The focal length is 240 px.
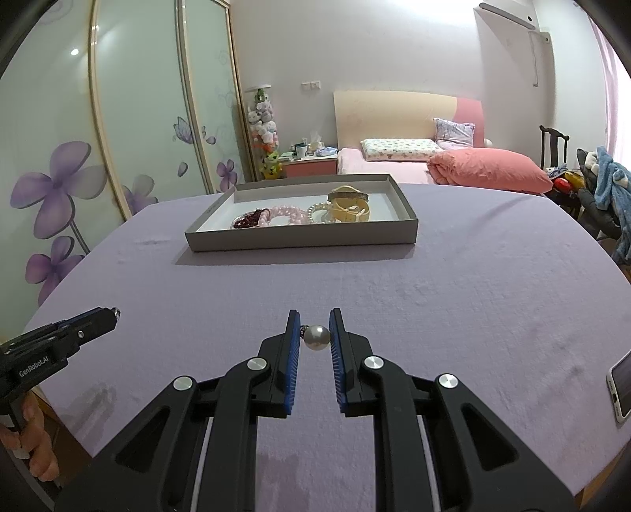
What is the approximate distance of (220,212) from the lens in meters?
0.429

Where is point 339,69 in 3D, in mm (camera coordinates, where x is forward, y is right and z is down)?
(1713, 218, -1675)

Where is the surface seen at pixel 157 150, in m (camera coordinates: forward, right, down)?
(1.034, -0.863, -0.577)

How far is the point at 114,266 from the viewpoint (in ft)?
1.118

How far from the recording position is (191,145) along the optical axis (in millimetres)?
1352

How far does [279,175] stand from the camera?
2166mm

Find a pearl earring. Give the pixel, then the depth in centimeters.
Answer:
(316,338), 11.3 centimeters

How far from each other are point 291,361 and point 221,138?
2.020 m

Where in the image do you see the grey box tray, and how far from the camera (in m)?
[304, 239], 0.308 m

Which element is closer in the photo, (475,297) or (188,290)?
(475,297)

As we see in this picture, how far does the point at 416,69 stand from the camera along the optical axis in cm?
159.1

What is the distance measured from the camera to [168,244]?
37.8 cm

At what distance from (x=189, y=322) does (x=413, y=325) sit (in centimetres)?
22.0

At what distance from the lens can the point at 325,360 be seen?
18.1 centimetres

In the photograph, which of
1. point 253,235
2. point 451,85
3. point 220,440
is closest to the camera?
point 220,440

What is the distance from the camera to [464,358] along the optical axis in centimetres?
15.8

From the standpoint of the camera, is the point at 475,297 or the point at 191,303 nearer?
the point at 475,297

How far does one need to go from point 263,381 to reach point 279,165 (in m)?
2.267

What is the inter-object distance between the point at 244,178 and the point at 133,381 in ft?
7.354
